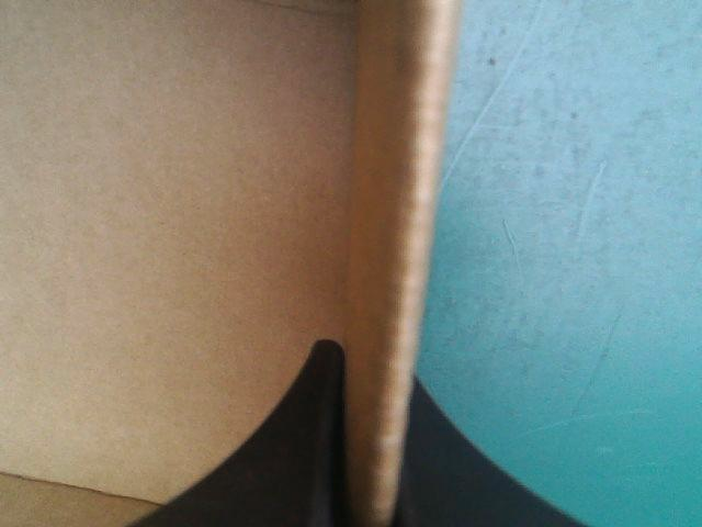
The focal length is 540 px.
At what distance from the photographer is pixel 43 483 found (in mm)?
198

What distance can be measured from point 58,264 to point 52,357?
0.109ft

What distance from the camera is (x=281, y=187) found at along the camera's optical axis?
0.167 meters

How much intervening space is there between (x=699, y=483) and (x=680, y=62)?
0.486 feet

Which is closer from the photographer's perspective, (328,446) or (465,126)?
(328,446)

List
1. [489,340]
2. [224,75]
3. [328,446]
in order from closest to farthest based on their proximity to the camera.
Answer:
[328,446] → [224,75] → [489,340]

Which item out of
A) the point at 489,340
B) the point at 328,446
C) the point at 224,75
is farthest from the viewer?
the point at 489,340

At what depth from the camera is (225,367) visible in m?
0.182

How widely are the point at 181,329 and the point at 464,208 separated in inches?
4.03

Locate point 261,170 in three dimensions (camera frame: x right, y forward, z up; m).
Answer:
(-0.027, 0.166, 0.021)

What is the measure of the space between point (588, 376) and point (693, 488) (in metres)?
0.059

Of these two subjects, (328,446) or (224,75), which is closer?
(328,446)

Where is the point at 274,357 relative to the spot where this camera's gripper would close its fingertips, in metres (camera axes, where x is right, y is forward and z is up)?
(-0.026, 0.058, -0.008)

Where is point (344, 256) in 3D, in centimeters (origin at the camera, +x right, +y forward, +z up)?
(-0.1, 17.1, -0.6)

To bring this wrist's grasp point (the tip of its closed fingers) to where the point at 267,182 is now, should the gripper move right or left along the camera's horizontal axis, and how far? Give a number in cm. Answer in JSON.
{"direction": "left", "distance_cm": 2.7}

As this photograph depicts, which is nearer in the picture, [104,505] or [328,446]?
[328,446]

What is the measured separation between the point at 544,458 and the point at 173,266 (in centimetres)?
14.7

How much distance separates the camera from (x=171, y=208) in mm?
171

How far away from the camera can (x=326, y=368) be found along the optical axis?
10.3cm

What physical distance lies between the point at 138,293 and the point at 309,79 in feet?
0.290

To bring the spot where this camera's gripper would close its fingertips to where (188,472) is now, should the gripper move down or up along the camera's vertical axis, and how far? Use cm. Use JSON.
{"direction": "down", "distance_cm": 5.0}

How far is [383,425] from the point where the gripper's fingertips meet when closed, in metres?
0.037

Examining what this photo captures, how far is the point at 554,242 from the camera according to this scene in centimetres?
18.3

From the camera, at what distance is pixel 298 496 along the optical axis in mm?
65

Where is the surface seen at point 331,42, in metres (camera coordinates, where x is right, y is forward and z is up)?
(-0.005, 0.159, 0.057)

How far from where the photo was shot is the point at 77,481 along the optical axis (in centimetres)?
19.6

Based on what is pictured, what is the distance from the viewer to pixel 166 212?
17.2cm
